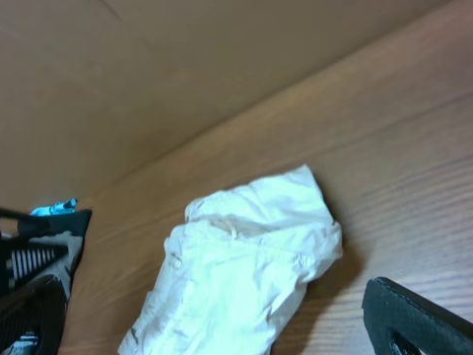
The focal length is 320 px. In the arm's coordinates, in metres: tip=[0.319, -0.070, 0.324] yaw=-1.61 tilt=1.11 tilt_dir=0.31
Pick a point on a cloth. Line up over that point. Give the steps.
Cloth: pixel (254, 246)
Spot straight below the gripper: below the picture
Error right in the picture ≈ -0.111 m
Error up in the picture ≈ 0.115 m
Picture right, in the arm's axes = (cos(yaw), sin(yaw)) = (cos(-1.61), sin(-1.61)) = (-0.039, -0.999)
Picture up, in the arm's axes = (-sin(yaw), cos(yaw)) = (0.999, -0.039)
Move = error right × picture right + error up × picture up = -0.111 × (-0.039, -0.999) + 0.115 × (0.999, -0.039) = (0.119, 0.106) m
New position = tip + move = (0.319, -0.070) + (0.119, 0.106) = (0.438, 0.036) m
Distance to move = √(0.119² + 0.106²) = 0.159 m
Already lined up (within 0.02 m)? 0.159 ≥ 0.02, so no
